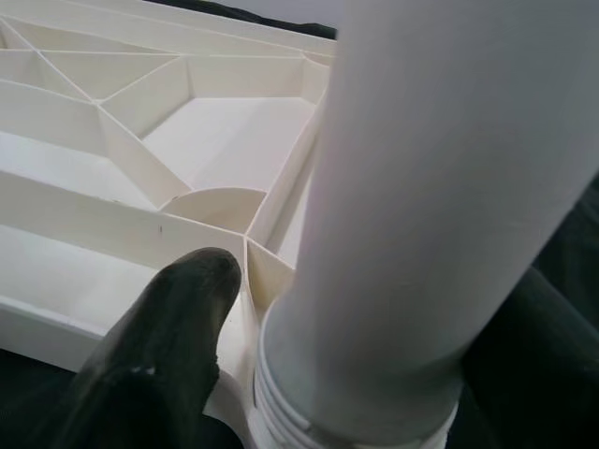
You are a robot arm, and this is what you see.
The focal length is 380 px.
- What is the depth value of the point at (x=408, y=250), in centimeters?
- 5.4 centimeters
- how far is the point at (x=301, y=395) from the point at (x=304, y=391) in real life
Give it in centimeters.
- 0.1 centimeters
- For this image, determine the depth of the point at (x=184, y=322). Give it in centimeters.
- 6.4 centimeters
- Tell me how far into the scene the point at (x=435, y=426) sits, measured from the camera. Give it in centimeters.
- 7.4 centimeters
- I'm checking: the point at (x=304, y=391) further than 10 centimeters from the camera? Yes or no?
- No
- What's the z-distance of the point at (x=301, y=395) from the camera, in centimeters?
- 7.3 centimeters
- Please tell me whether the point at (x=80, y=293) or the point at (x=308, y=330) is farther from the camera.
- The point at (x=80, y=293)
